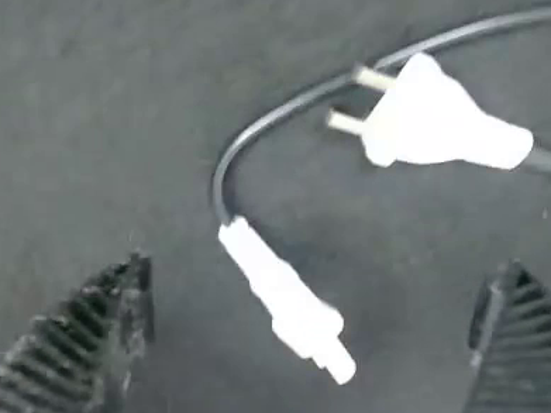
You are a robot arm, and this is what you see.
What is the depth value of the surface at (135, 74)? Answer: Roughly 15.1 cm.
The surface at (123, 23) and the surface at (374, 271): which is further from the camera? Answer: Probably the surface at (374, 271).
What is the depth value of the surface at (83, 2)? Answer: The camera is 14.2 cm from the surface at (83, 2).
Is the surface at (412, 374) in front of the surface at (89, 4), as seen from the camera? Write 1 for yes and 0 for no. Answer: 0
What depth would a depth sensor at the camera report for the surface at (14, 358)? Answer: It's about 9.4 cm away.
